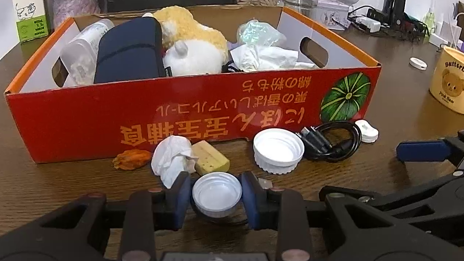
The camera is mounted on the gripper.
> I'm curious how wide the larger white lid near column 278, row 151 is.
4.2 centimetres
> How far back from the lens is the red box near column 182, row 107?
19.6 centimetres
